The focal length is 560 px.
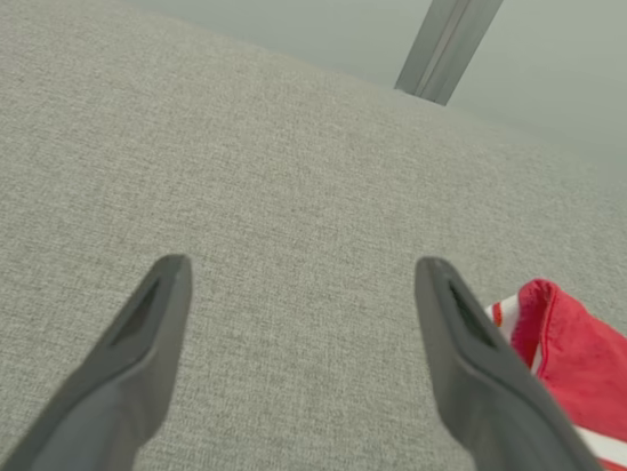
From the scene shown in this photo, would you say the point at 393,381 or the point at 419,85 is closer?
the point at 393,381

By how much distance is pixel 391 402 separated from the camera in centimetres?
21.8

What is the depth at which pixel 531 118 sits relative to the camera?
2.585ft

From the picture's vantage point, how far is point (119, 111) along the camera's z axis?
11.80 inches

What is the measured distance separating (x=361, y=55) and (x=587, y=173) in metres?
0.394

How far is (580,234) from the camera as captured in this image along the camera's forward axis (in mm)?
353

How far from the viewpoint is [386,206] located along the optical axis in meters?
0.309

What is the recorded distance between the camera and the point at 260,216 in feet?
0.888

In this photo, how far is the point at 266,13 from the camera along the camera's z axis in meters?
0.718

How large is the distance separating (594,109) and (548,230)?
1.718ft

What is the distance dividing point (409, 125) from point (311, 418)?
0.857 feet

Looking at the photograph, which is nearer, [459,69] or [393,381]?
[393,381]

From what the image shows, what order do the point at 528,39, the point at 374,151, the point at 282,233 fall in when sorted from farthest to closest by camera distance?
the point at 528,39 > the point at 374,151 > the point at 282,233

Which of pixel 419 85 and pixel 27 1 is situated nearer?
pixel 27 1

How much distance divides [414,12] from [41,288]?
2.086 ft

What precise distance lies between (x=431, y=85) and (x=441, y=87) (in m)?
0.015

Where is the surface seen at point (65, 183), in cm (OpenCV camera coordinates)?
(-11.2, -2.4, 24.7)

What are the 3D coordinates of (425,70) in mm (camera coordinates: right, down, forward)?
(153, -225, 763)

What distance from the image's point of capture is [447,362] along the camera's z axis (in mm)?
86

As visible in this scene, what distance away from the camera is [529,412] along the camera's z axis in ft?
0.242

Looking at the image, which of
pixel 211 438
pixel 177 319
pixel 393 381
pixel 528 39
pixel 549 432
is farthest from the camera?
pixel 528 39

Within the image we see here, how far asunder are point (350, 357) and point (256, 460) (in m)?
0.059

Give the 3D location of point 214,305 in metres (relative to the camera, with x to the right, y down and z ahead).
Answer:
(-0.040, 0.028, 0.224)
